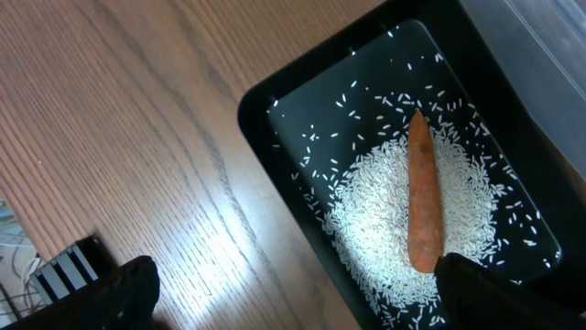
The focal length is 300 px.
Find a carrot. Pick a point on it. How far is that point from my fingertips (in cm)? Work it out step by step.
Where the fingertips would meet: pixel (292, 271), depth ≈ 9.5 cm
Carrot: pixel (426, 218), depth ≈ 23.3 cm
Ahead = object depth - fingertip depth = 23.3 - 9.5 = 13.8 cm
Right of the fingertips ≈ 10.4 cm
Down from the fingertips ≈ 0.8 cm
Total distance = √(ahead² + right² + down²) = √(13.8² + 10.4² + 0.8²) = 17.3 cm
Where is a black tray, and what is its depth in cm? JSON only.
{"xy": [349, 60], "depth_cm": 25.6}
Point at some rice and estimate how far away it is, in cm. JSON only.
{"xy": [367, 219], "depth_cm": 25.9}
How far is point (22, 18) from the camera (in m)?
0.29
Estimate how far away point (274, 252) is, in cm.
27.4
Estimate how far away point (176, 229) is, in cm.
28.1
